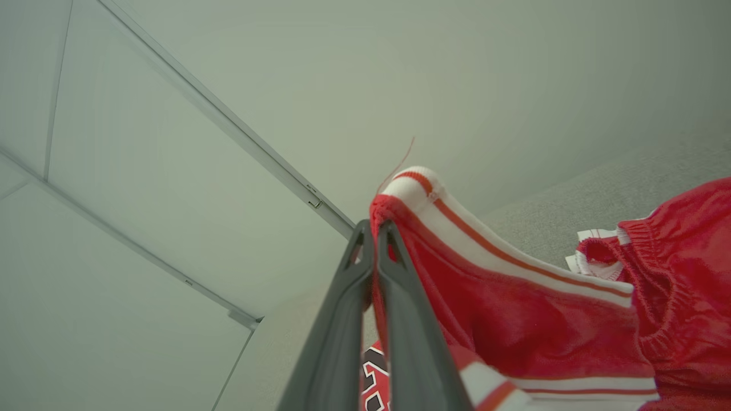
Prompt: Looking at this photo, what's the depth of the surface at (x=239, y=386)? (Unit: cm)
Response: 50.5 cm

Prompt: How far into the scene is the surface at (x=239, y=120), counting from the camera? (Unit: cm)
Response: 63.9 cm

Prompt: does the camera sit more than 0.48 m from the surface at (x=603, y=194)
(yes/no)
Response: no

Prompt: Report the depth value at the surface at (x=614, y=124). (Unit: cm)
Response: 51.3 cm

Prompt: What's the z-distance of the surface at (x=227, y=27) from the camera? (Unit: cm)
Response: 52.0 cm

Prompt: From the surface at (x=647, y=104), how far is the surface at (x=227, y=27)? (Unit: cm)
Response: 77.9 cm

